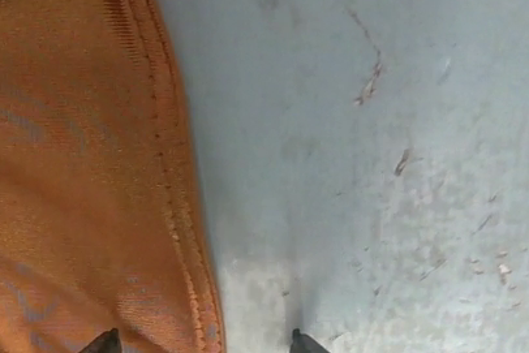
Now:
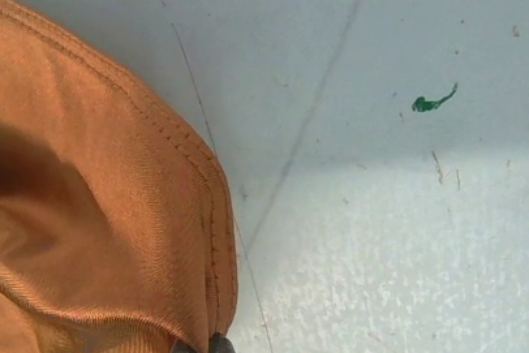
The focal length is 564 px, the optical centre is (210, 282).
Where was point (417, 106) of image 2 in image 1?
out of view
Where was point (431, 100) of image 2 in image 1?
out of view
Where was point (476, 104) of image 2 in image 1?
out of view
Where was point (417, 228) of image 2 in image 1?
out of view
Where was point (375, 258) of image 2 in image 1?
out of view
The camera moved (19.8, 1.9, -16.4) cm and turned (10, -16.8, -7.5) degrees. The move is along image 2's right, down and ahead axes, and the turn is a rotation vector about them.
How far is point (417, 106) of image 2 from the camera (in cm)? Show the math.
Match in image 1: out of view, so can't triangulate
Depth by eye: about 15.6 cm
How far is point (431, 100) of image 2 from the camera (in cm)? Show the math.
Match in image 1: out of view, so can't triangulate
Depth by eye: about 15.4 cm
